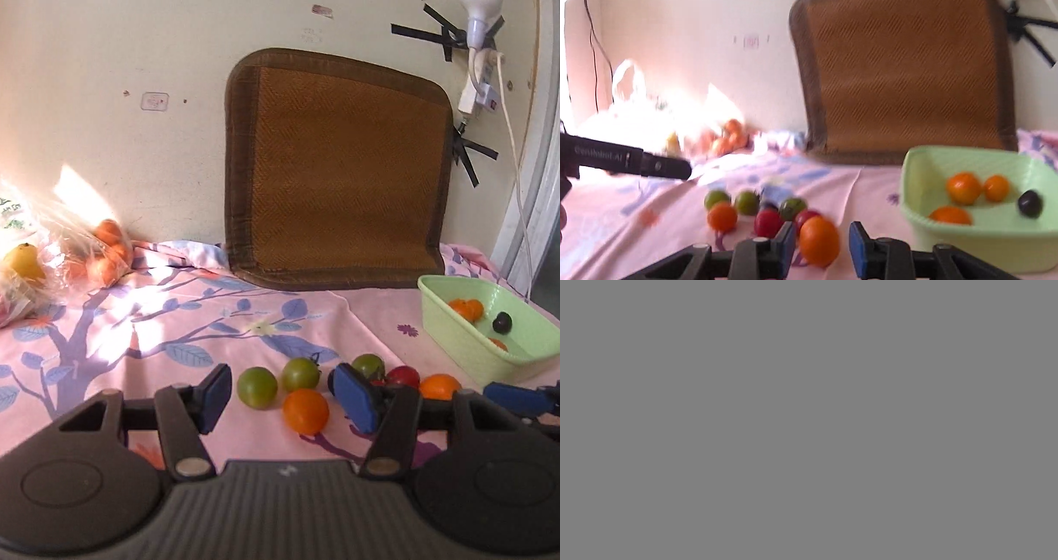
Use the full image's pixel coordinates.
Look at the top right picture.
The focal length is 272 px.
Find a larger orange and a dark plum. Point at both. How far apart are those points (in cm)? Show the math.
Larger orange: pixel (819, 240), depth ≈ 19.3 cm
Dark plum: pixel (1030, 204), depth ≈ 21.2 cm
Offset in the image plane ≈ 21.3 cm
Depth offset = 21.2 − 19.3 = 1.9 cm
Total distance = √(offset in the image plane² + depth offset²) = √(21.3² + 1.9²) = 21.4 cm
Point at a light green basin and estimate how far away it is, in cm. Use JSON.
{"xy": [998, 251], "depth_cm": 14.9}
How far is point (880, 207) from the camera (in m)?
0.283
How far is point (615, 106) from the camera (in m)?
0.444
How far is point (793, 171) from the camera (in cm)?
39.9
